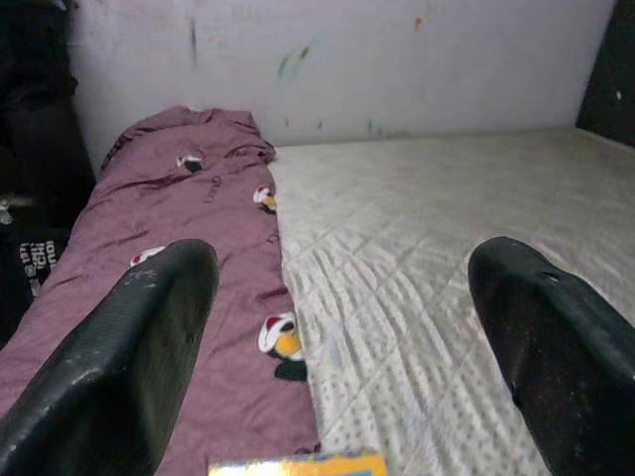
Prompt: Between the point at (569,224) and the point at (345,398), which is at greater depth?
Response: point at (569,224)

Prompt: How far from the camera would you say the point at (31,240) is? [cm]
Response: 96.9

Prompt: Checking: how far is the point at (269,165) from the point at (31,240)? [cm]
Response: 63.7

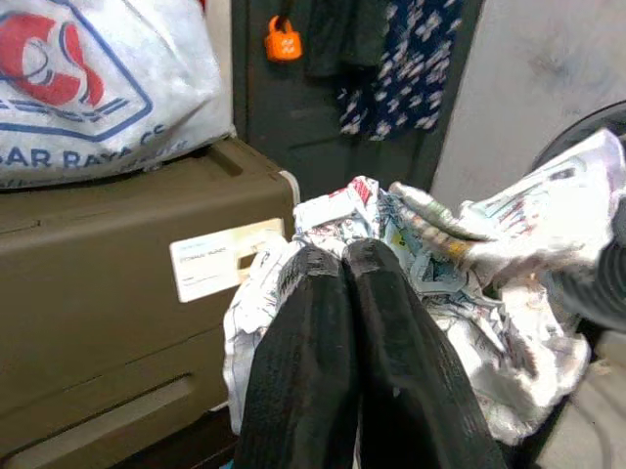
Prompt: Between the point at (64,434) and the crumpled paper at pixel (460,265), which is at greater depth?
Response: point at (64,434)

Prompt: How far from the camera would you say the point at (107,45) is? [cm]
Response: 31.0

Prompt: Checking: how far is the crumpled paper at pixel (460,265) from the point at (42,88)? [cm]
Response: 31.0

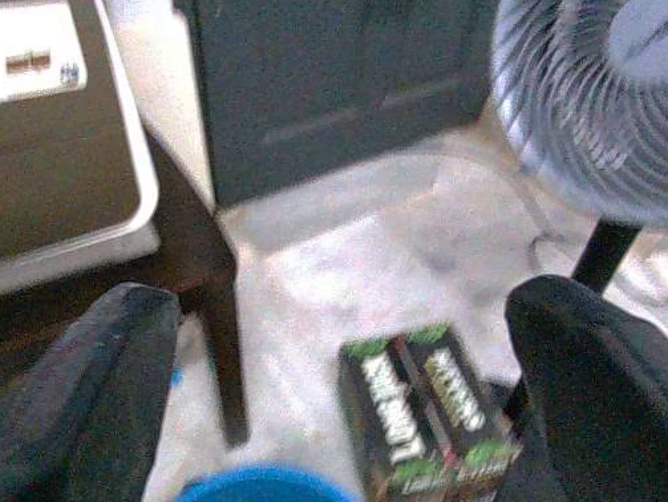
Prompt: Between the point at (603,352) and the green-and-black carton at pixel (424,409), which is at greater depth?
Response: green-and-black carton at pixel (424,409)

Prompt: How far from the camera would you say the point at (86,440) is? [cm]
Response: 6.0

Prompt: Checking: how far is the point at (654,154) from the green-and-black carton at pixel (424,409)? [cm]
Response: 44.8

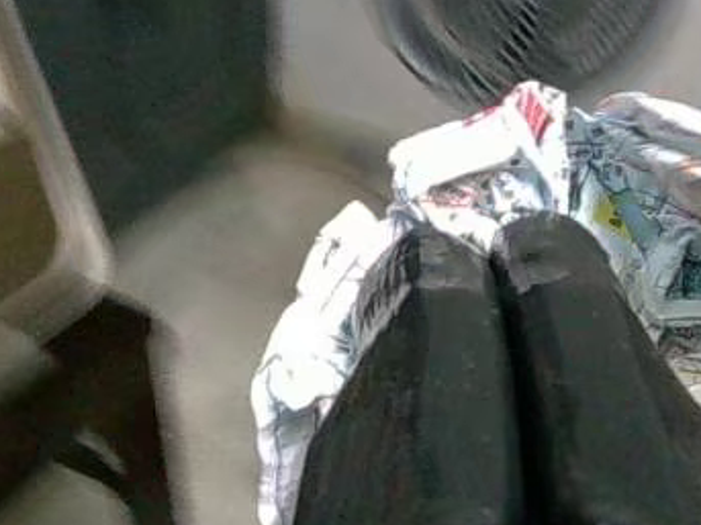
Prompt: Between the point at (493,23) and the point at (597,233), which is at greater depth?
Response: point at (493,23)

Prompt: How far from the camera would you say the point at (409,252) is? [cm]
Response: 8.7

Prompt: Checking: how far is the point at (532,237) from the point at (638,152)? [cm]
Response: 2.7

